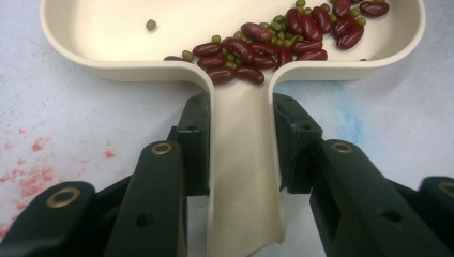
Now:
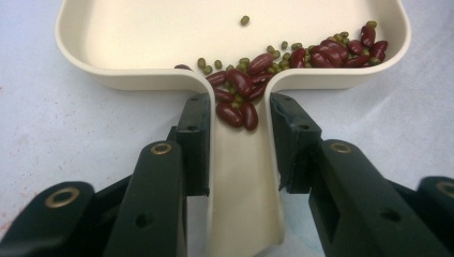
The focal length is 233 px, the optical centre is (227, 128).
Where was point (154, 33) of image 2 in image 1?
out of view
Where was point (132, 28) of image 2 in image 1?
out of view
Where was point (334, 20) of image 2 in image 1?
out of view
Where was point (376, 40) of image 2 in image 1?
out of view
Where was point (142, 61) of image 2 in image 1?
out of view
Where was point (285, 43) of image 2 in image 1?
out of view
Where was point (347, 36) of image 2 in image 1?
out of view
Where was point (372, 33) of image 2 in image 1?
out of view
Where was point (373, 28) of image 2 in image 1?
out of view
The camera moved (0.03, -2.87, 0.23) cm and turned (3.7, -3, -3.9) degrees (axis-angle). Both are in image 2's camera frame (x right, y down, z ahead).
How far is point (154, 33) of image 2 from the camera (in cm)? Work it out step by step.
In image 1: out of view, so can't triangulate
Depth by eye ~ 12.8 cm
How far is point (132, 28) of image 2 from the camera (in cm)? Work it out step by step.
In image 1: out of view, so can't triangulate
Depth by eye ~ 12.9 cm
